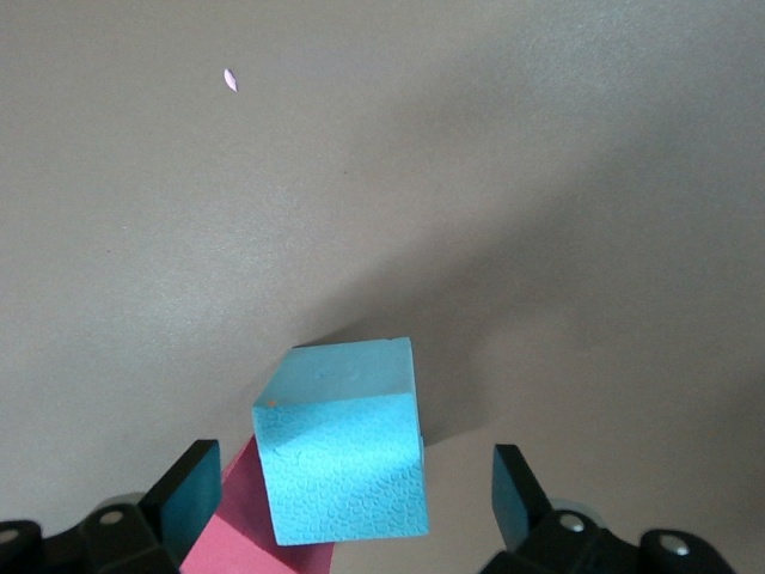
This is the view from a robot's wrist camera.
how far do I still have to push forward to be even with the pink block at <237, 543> 1.4 cm
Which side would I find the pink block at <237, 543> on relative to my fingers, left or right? Left
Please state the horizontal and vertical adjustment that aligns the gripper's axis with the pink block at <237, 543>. 4.8 cm left and 3.8 cm down
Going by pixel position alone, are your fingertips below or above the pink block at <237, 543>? Above
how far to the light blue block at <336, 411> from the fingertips 2.1 cm
